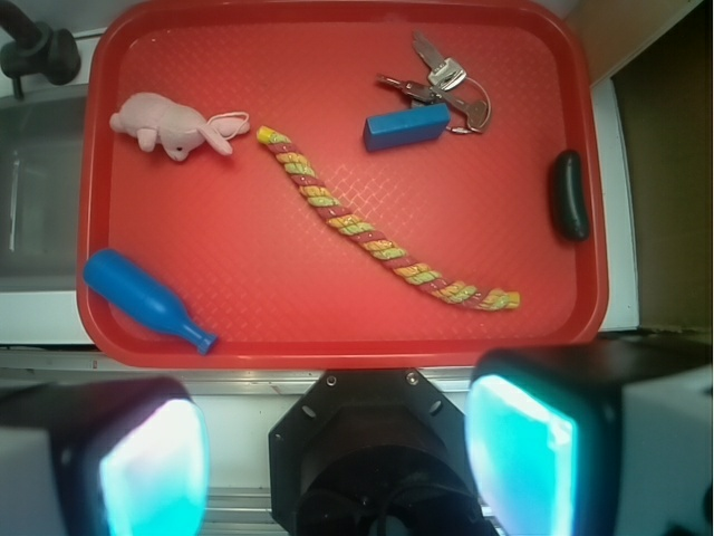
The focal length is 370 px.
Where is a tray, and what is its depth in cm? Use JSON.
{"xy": [446, 212], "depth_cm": 29.1}
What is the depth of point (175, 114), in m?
0.261
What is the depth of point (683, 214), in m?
0.253
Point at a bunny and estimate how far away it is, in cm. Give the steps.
Pixel: (167, 123)
Edges: (172, 158), (183, 105)
Apparent span = √((183 - 172)² + (158 - 105)²) = 54 px
True span ≈ 4.1 cm
Depth = focal length × true span / apparent span = 370 × 4.1 / 54 = 28.1 cm
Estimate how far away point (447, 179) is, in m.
0.293
